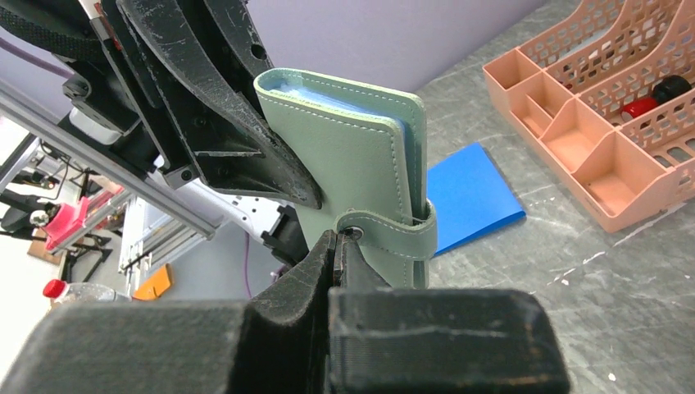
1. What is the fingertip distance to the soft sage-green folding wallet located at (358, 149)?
Looks like 4.2cm.
